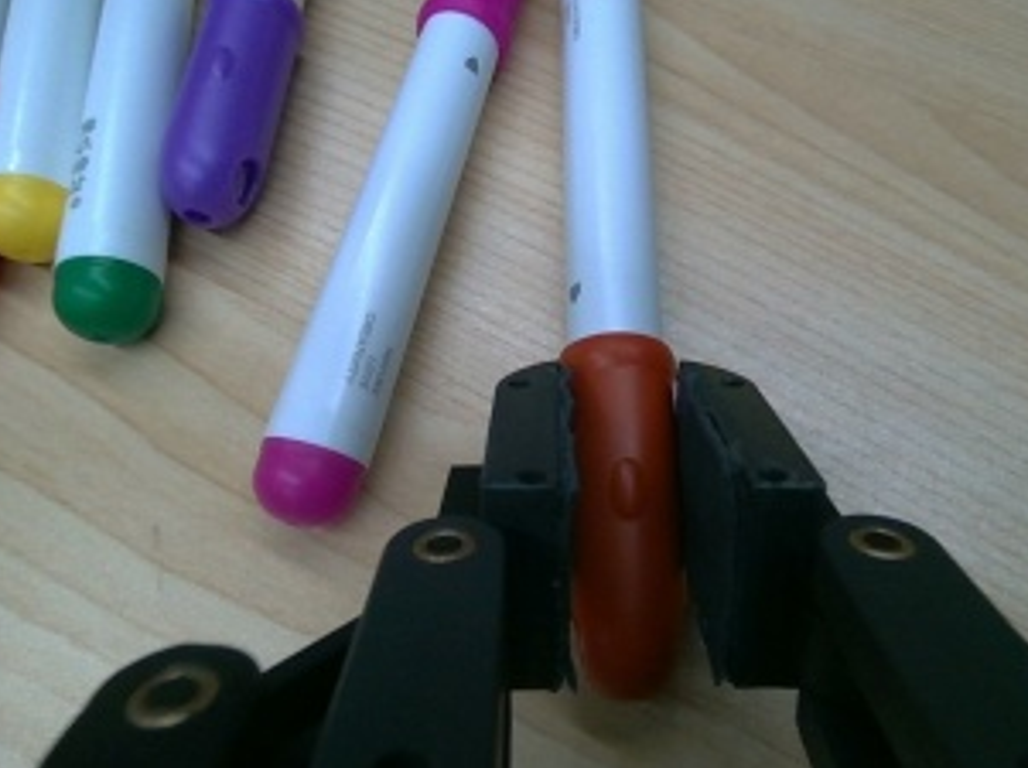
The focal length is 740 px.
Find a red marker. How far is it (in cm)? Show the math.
Location: (613, 220)
Endpoints: (567, 333), (656, 328)
Span in pixels = √((656 − 567)² + (333 − 328)²) = 89 px
True span ≈ 1.2 cm
Depth = focal length × true span ÷ span in pixels = 740 × 1.2 ÷ 89 = 10.0 cm
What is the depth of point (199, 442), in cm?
11.4
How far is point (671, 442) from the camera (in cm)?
9.2
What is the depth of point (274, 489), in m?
0.101
